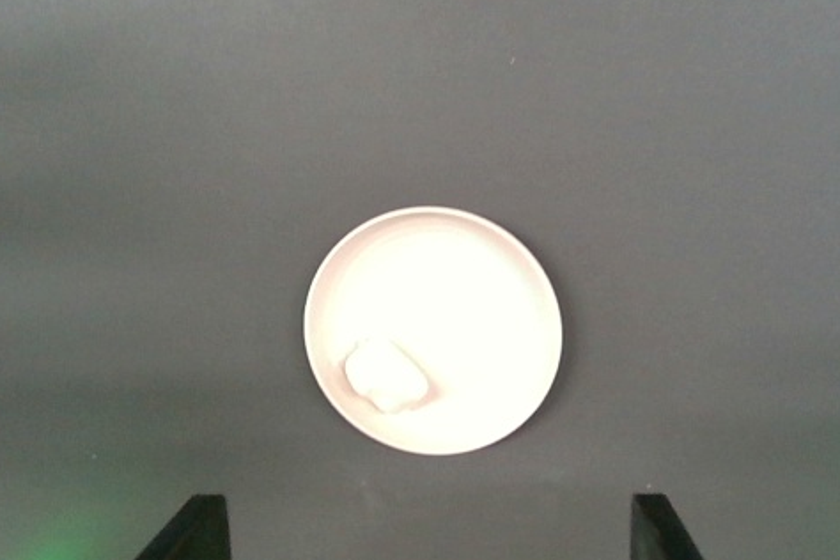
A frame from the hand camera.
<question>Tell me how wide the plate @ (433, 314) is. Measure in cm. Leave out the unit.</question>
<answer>19.5</answer>
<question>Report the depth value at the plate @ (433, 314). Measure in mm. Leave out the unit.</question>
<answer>539</answer>
